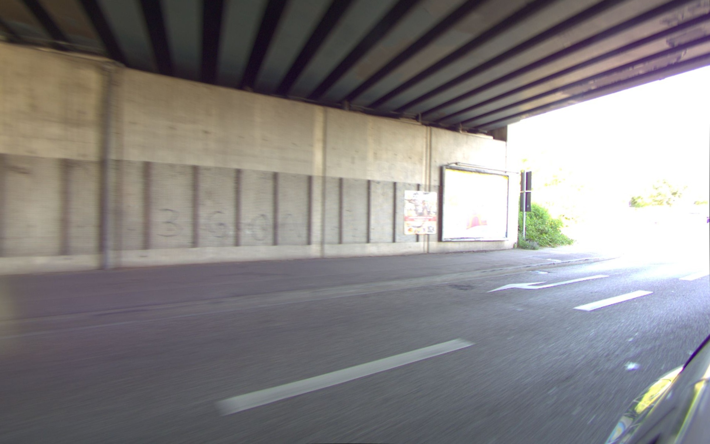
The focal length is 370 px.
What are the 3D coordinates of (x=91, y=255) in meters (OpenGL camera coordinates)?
(-5.76, -0.80, -8.18)

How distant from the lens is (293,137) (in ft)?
34.8

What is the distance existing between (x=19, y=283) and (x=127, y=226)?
2.23m

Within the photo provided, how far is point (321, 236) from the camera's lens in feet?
36.7

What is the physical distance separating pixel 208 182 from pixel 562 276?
9.45 meters

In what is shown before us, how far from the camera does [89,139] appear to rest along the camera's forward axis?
812 centimetres

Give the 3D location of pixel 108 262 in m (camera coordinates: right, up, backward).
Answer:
(-5.43, -0.96, -8.25)

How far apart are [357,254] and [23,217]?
8208mm

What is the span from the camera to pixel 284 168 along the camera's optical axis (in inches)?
413

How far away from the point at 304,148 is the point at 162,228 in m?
4.32

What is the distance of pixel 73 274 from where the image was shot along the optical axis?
7.58 m

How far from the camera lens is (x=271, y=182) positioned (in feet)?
33.8

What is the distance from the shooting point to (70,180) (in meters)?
7.96

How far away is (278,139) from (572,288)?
8.10 metres

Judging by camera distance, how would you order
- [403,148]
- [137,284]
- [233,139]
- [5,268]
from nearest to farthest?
[137,284] → [5,268] → [233,139] → [403,148]

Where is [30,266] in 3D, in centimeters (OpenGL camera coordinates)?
(-667, -97, -767)

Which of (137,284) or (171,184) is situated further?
(171,184)

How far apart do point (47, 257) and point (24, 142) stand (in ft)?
7.66

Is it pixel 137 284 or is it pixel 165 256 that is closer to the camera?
pixel 137 284

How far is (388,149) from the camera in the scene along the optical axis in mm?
12390

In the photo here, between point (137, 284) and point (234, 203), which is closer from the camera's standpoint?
point (137, 284)

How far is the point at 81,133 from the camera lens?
8.07m

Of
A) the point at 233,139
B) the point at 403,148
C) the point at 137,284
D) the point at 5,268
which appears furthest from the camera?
the point at 403,148
